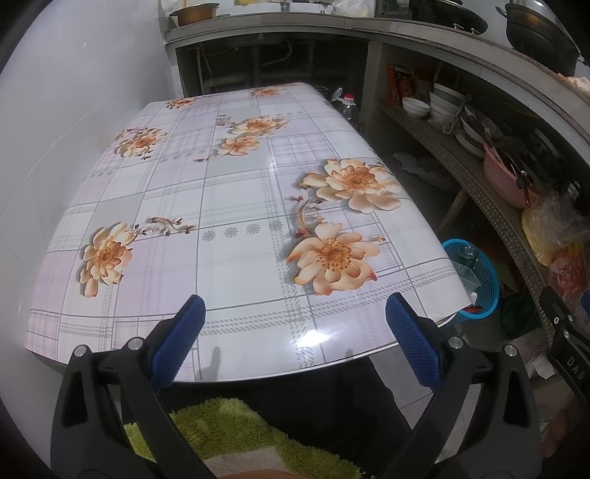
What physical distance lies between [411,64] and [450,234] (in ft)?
2.761

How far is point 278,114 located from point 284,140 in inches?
5.16

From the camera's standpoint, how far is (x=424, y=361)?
6.3 cm

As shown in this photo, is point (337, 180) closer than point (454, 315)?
No

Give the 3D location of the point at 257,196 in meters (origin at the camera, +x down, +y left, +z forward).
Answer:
(-0.047, 0.047, 0.271)

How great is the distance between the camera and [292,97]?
1.731 ft

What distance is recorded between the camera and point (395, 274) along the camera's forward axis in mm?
202

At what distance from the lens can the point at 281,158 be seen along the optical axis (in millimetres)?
326

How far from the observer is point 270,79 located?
121.0 centimetres

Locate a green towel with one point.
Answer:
(228, 431)

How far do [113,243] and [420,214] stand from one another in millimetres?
397

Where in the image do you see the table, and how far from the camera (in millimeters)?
(221,206), 260 millimeters

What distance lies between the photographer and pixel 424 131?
696 mm

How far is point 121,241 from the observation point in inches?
8.74

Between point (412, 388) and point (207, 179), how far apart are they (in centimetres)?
73.4

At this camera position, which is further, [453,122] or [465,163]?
[453,122]

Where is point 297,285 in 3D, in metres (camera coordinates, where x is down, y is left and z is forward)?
(0.045, -0.001, 0.198)

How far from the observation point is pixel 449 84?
2.640 ft

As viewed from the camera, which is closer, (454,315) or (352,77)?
(454,315)
